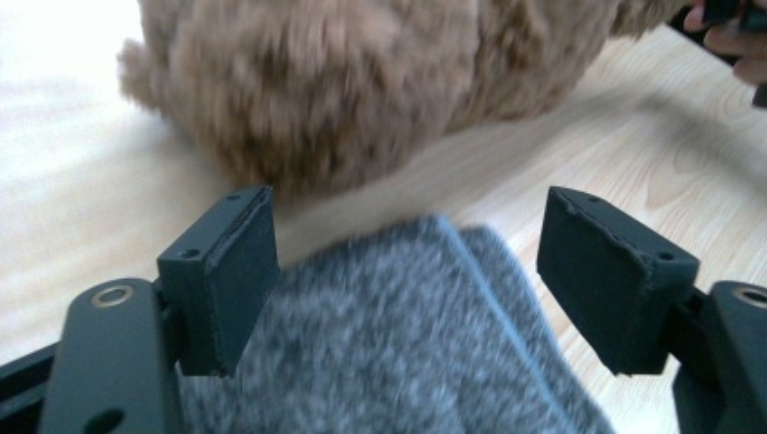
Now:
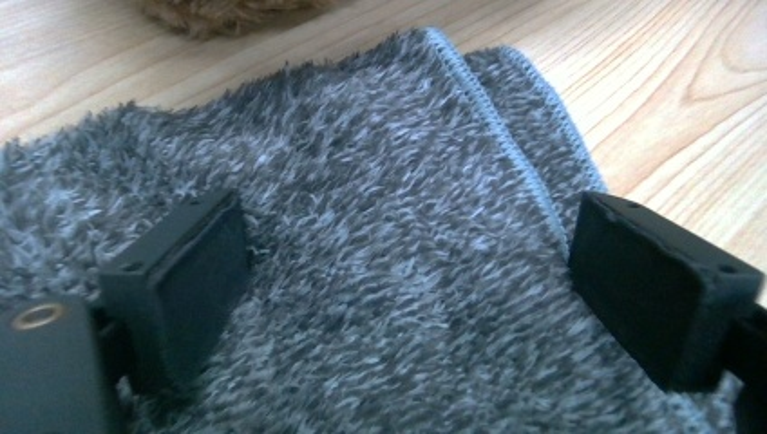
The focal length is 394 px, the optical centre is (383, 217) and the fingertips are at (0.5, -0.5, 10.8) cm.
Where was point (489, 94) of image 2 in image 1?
[477, 264]
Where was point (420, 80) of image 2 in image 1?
[435, 253]
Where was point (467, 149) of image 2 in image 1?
[467, 306]
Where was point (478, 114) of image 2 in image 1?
[472, 282]
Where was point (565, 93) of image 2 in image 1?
[523, 255]
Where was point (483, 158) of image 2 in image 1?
[477, 313]
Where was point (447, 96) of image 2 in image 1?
[452, 266]
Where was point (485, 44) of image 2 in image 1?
[469, 215]
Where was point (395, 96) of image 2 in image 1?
[419, 264]
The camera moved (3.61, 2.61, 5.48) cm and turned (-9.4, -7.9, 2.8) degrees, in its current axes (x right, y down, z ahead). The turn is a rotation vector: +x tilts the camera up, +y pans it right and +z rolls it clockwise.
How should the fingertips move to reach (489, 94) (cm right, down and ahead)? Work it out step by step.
Match in image 1: (477, 264)
Lens distortion: small
With the camera's turn undone = (477, 264) rotated by (9.4, 7.9, -2.8) degrees = (537, 193)
Disparity in y = 193 - 94 = 99 px
Pixels from centre = 193 - 217 = -24 px
Depth = (focal length × move down - pixels from centre × move ahead) / disparity = (394 × 2.61 - (-24) × 5.48) / 99 = (1028.34 - (-131.52)) / 99 = 1159.86 / 99 = 11.7 cm
Right of the camera = (x - centre x) × depth / focal length = (489 - 383) × 11.7 / 394 = 3.1 cm
Down from the camera = (y - centre y) × depth / focal length = (94 - 217) × 11.7 / 394 = -3.7 cm
From the fingertips = (right, down, depth) - fingertips = (3.1, -3.7, 11.7) - (0.5, -0.5, 10.8) = (2.6, -3.2, 0.9) cm
Between the fingers? no
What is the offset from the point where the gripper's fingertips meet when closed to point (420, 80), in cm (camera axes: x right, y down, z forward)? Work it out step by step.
Match in image 1: (435, 253)
Lens distortion: small
With the camera's turn undone = (435, 253) rotated by (9.4, 7.9, -2.8) degrees = (492, 184)
Disparity in y = 184 - 80 = 104 px
Pixels from centre = 184 - 217 = -33 px
Depth = (focal length × move down - pixels from centre × move ahead) / disparity = (394 × 2.61 - (-33) × 5.48) / 104 = (1028.34 - (-180.84)) / 104 = 1209.18 / 104 = 11.6 cm
Right of the camera = (x - centre x) × depth / focal length = (420 - 383) × 11.6 / 394 = 1.1 cm
Down from the camera = (y - centre y) × depth / focal length = (80 - 217) × 11.6 / 394 = -4.0 cm
From the fingertips = (right, down, depth) - fingertips = (1.1, -4.0, 11.6) - (0.5, -0.5, 10.8) = (0.6, -3.5, 0.8) cm
Between the fingers? no
